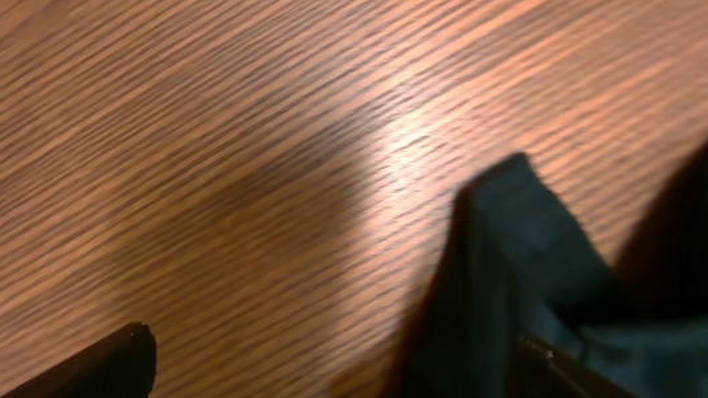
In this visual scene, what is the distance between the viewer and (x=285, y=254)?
15.4cm

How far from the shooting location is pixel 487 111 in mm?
153

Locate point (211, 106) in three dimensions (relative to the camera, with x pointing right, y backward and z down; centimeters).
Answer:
(-5.1, -15.0, -3.3)

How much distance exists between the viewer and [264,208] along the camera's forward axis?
0.153 meters

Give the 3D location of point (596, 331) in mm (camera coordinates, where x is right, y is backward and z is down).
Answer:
(85, -154, 46)

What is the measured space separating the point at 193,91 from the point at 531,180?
123mm

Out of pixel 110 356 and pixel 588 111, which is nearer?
pixel 110 356

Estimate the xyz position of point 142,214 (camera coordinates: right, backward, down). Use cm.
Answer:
(-7.7, -15.2, 0.6)

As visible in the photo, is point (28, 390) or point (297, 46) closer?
point (28, 390)

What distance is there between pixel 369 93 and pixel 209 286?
0.296 feet

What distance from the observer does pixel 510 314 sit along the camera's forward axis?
0.153 meters

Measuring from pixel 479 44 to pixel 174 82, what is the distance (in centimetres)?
10.8

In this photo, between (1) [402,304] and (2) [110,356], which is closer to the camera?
(2) [110,356]

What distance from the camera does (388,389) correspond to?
160 mm

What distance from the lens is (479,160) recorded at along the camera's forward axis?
0.154m

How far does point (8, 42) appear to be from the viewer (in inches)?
5.71

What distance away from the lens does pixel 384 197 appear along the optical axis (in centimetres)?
15.4

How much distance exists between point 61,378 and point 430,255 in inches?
4.63

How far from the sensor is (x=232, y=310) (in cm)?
15.5

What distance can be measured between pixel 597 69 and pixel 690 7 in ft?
0.123

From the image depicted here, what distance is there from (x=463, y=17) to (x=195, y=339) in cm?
15.0
